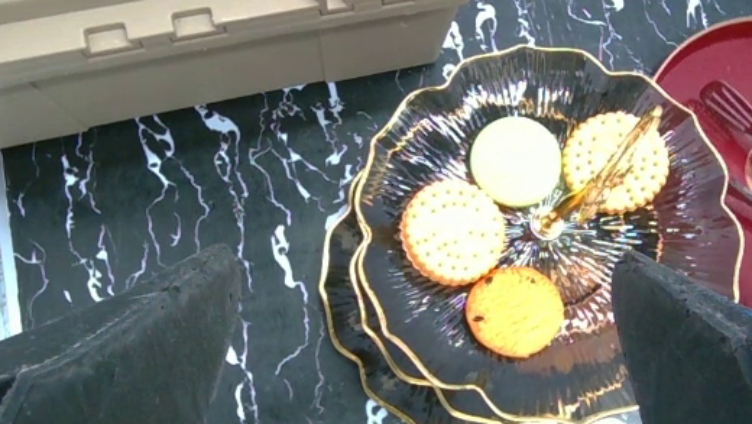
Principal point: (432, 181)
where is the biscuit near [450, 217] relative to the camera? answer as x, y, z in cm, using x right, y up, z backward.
(0.8, -1.6, -28.3)
